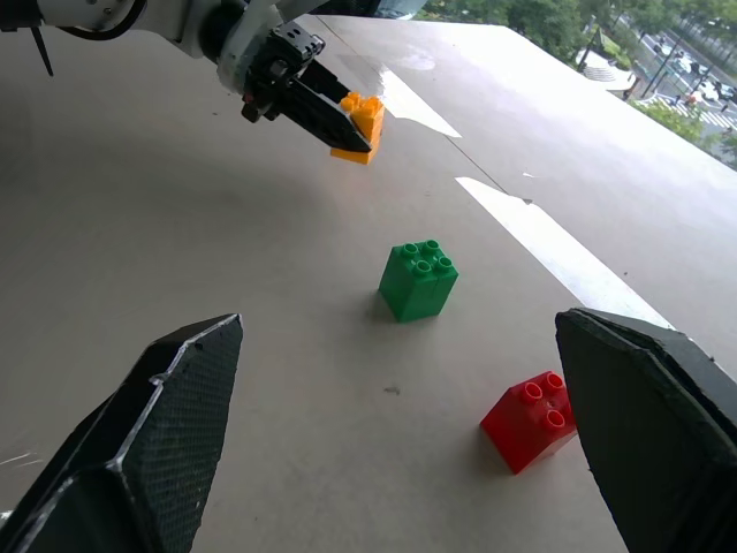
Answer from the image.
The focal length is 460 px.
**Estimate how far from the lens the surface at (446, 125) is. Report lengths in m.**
Somewhere near 0.491 meters.

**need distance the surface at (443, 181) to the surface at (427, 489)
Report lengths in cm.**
Roughly 27.4 centimeters in a straight line.

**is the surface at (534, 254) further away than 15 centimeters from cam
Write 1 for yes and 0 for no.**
1

